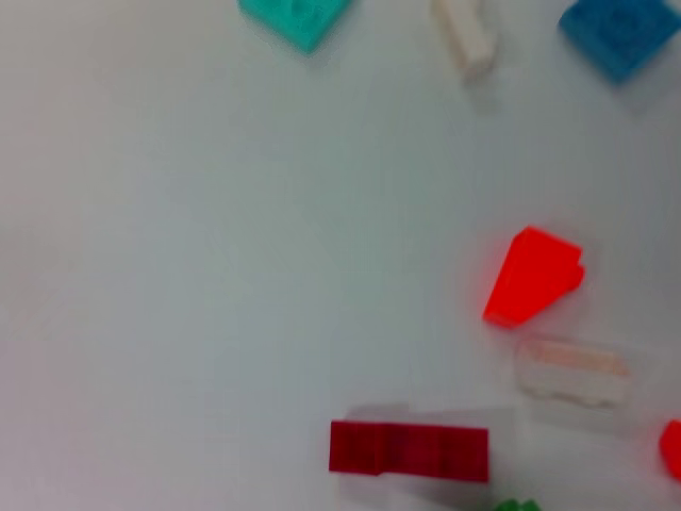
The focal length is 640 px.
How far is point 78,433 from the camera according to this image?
205mm

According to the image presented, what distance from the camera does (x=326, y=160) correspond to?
227 millimetres

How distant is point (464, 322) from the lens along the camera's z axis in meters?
0.216

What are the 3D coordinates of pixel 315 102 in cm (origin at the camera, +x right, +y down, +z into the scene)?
(-1.1, -5.6, 23.2)

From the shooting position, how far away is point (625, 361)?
21.4cm

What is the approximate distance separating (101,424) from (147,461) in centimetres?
1.9

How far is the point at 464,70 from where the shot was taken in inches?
9.15

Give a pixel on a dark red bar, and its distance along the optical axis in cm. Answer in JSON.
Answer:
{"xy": [410, 448], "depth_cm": 19.7}

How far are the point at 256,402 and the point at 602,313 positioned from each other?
0.119 metres

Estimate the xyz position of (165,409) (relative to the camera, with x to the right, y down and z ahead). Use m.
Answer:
(-0.058, 0.048, 0.207)

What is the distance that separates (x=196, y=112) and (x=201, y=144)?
0.041 ft

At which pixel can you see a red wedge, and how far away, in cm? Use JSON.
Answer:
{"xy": [531, 278], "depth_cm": 20.2}

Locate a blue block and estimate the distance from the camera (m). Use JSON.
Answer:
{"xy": [624, 36], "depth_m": 0.227}

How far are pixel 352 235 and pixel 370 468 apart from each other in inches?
3.00

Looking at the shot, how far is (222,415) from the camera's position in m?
0.207

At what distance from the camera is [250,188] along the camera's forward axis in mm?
225

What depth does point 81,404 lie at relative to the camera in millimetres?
207
